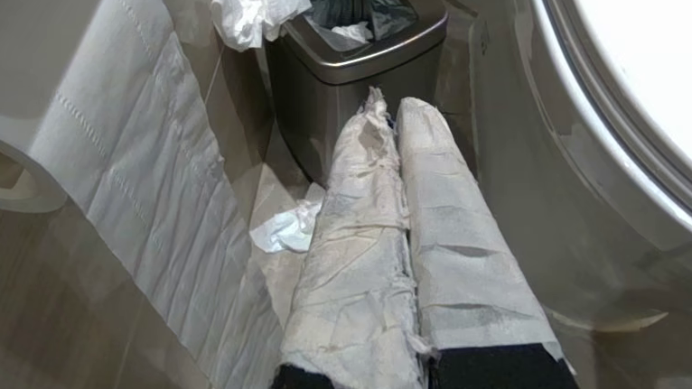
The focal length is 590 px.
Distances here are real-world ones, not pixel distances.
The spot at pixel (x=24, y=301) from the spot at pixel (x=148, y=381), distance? 9.6 in
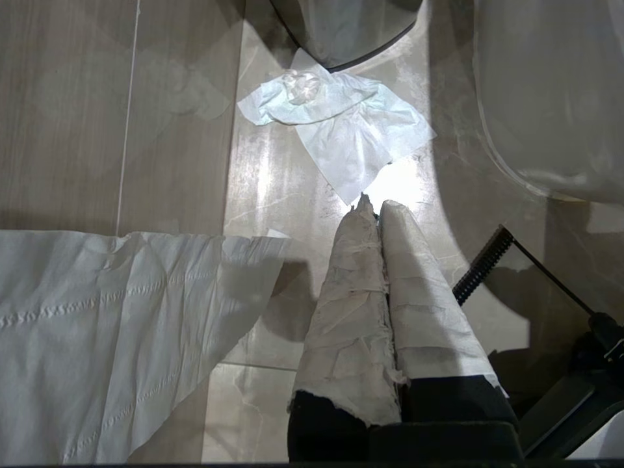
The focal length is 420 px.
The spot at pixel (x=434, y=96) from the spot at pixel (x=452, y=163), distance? 4.0 in
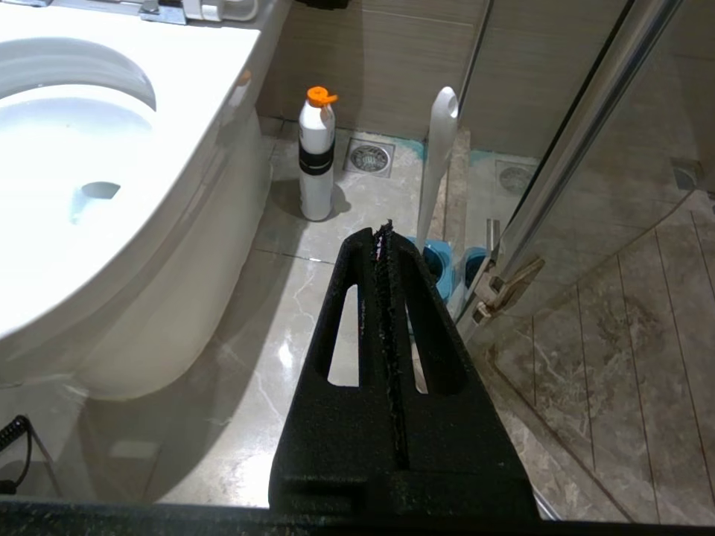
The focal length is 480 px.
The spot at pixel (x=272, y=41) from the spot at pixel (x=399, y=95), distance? 16.0 in
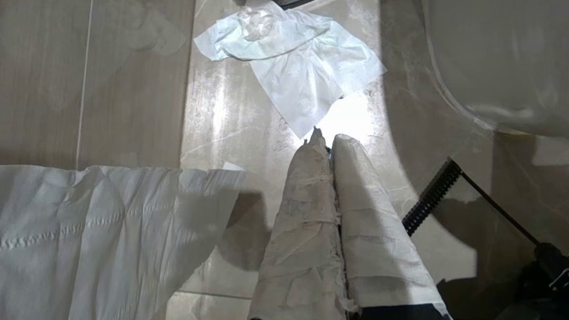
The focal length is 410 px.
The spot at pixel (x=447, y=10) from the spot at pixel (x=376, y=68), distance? 4.9 in
